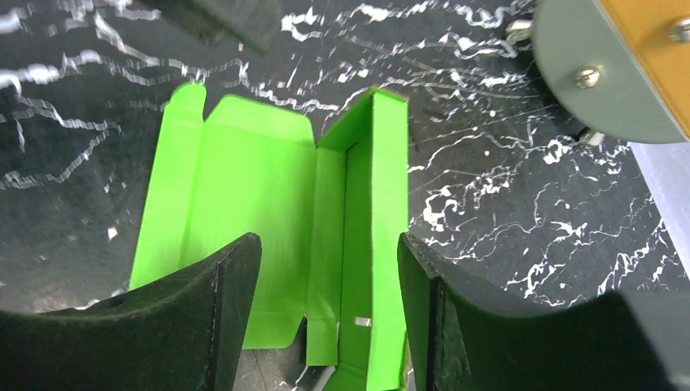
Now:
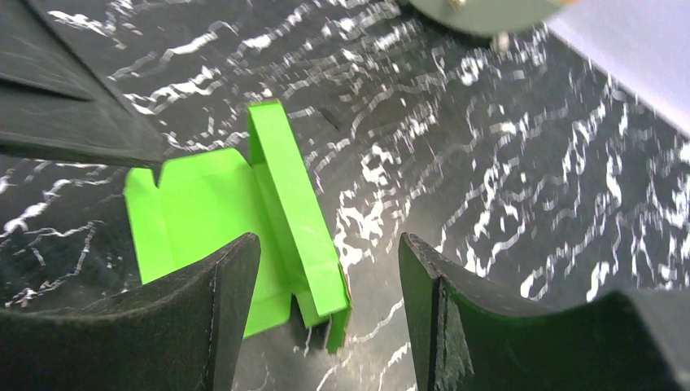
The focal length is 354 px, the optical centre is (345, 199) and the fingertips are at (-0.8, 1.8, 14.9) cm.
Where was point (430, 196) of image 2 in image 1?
[476, 264]
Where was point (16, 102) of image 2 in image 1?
out of view
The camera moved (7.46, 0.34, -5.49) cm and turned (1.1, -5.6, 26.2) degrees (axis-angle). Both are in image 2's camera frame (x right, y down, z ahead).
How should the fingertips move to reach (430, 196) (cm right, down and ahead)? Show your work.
Same point in image 1: (476, 264)
Lens distortion: small
With the camera's turn undone = (476, 264) rotated by (-1.1, 5.6, -26.2) degrees = (534, 198)
Disparity in x = 534 - 430 = 104 px
Pixels from centre = 534 - 345 = 189 px
Depth = (focal length · move right - pixels from centre · move ahead) / disparity = (354 · 7.46 - 189 · (-5.49)) / 104 = (2640.84 - (-1037.61)) / 104 = 3678.45 / 104 = 35.4 cm
Right of the camera = (x - centre x) · depth / focal length = (430 - 345) · 35.4 / 354 = 8.5 cm
Down from the camera = (y - centre y) · depth / focal length = (196 - 199) · 35.4 / 354 = -0.3 cm
From the fingertips = (right, down, depth) - fingertips = (8.5, -0.3, 35.4) - (-0.8, 1.8, 14.9) = (9.3, -2.1, 20.5) cm
Between the fingers? no
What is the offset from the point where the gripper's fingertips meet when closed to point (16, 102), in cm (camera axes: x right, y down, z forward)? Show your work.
Same point in image 1: out of view, so can't triangulate
Depth by eye ≈ 13.2 cm
Right of the camera ≈ -12.4 cm
Down from the camera ≈ -3.7 cm
From the fingertips = (right, down, depth) - fingertips = (-12.4, -3.7, 13.2) - (-0.8, 1.8, 14.9) = (-11.6, -5.5, -1.7) cm
Between the fingers? no
